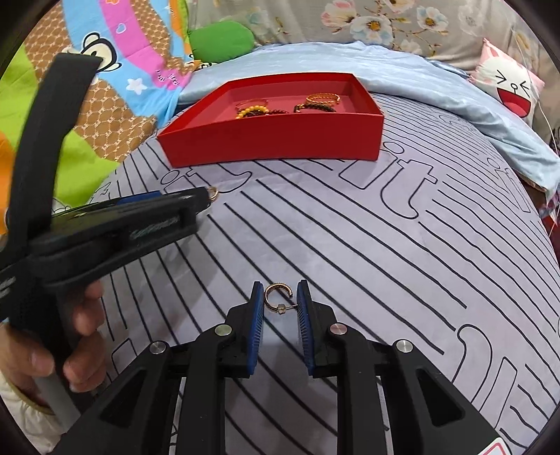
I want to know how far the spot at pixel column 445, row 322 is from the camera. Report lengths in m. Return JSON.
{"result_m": 0.100}
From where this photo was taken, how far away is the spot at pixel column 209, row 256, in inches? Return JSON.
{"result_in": 6.1}
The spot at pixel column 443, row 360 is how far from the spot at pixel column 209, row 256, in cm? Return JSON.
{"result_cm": 17.6}
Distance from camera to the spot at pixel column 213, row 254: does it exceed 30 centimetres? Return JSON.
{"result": false}
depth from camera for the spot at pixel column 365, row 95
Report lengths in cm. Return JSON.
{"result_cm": 21.4}
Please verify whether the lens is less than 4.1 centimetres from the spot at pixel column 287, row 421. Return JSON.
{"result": false}
